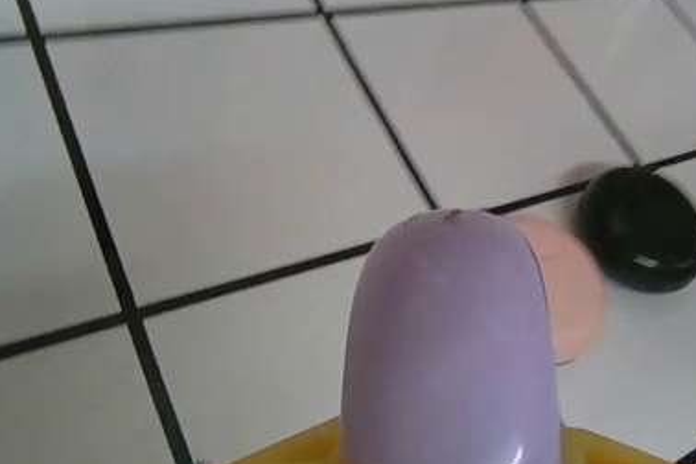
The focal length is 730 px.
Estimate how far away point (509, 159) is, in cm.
27.3
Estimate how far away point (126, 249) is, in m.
0.197
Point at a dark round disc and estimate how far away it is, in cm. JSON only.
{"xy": [643, 231], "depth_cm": 24.9}
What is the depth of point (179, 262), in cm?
20.1
